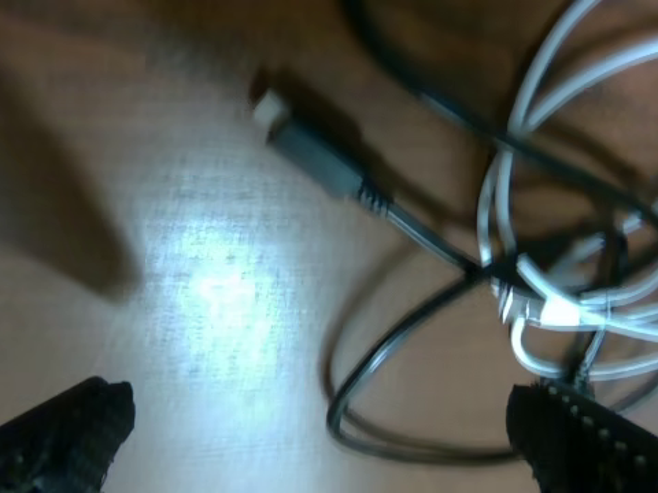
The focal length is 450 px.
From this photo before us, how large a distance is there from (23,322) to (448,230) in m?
0.110

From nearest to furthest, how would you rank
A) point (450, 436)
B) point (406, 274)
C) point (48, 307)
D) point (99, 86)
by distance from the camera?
point (99, 86)
point (48, 307)
point (406, 274)
point (450, 436)

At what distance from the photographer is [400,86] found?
0.099 metres

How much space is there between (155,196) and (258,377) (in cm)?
6.4

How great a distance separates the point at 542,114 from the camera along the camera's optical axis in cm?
10.8

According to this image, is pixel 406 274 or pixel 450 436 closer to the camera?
pixel 406 274

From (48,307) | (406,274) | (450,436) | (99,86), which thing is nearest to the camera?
(99,86)

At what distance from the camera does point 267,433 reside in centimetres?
14.7

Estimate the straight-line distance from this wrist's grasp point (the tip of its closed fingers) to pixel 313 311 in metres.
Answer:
0.034

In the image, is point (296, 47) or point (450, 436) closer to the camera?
point (296, 47)

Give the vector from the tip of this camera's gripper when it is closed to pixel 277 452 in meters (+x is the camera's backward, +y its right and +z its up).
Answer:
(-0.058, -0.016, -0.038)

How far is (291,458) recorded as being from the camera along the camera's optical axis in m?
0.157

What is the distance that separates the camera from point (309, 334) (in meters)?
0.130

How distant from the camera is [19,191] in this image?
0.091 metres

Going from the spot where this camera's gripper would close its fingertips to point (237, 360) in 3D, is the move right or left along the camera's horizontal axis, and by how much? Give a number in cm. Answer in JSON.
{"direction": "left", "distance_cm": 2.4}

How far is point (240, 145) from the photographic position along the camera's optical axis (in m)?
0.097

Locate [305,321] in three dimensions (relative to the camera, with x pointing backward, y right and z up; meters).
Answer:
(-0.126, -0.007, -0.021)

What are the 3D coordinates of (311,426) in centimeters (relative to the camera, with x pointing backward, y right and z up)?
(-15.1, -0.6, -6.1)

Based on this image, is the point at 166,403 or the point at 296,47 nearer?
the point at 296,47

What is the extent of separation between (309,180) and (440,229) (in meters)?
0.040

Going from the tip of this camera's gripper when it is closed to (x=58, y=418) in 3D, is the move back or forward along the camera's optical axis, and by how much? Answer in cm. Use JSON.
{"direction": "back", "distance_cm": 1.9}

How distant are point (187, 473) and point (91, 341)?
0.064 meters

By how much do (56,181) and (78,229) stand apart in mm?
12

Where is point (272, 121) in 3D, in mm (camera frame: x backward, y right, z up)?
(-95, -12, 27)

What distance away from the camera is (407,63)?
0.096m

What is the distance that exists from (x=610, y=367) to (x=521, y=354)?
0.169 ft

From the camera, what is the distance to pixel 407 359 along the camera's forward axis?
14.5 centimetres
